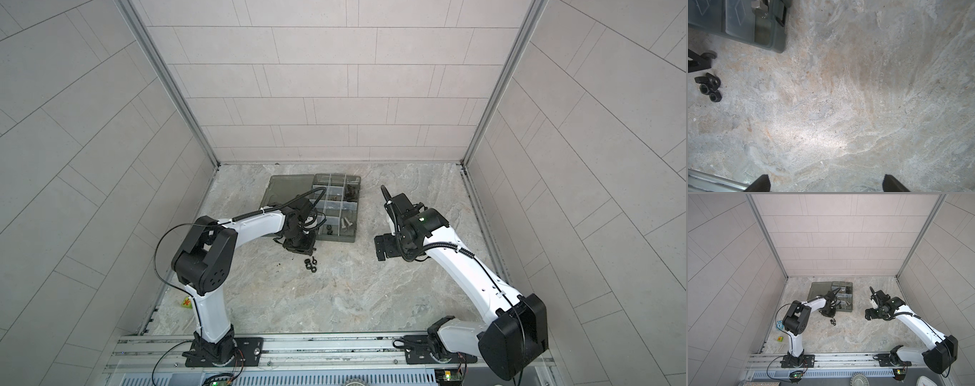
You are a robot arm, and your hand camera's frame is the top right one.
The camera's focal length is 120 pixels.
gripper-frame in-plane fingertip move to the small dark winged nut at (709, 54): left: 0.228 m, then up: 0.079 m
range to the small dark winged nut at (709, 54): 0.238 m
